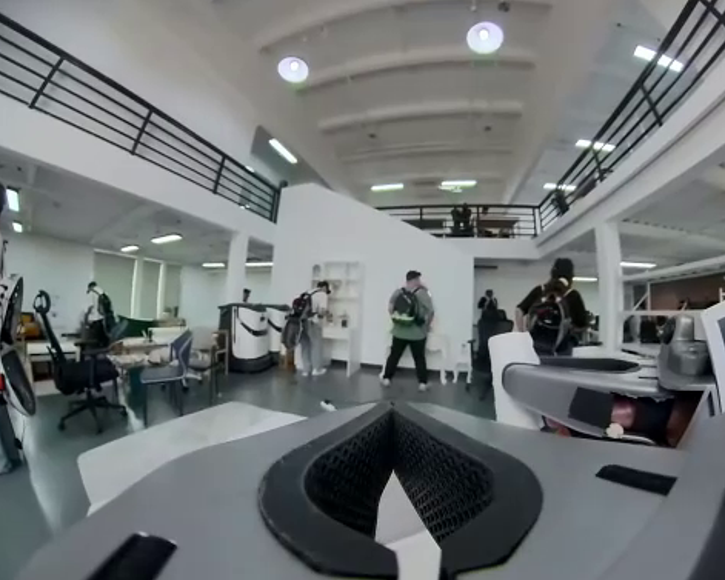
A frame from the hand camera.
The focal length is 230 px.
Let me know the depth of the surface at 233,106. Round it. Approximately 3.4 m
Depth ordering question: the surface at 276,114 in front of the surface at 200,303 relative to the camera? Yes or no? Yes
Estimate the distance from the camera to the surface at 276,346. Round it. Approximately 3.8 m
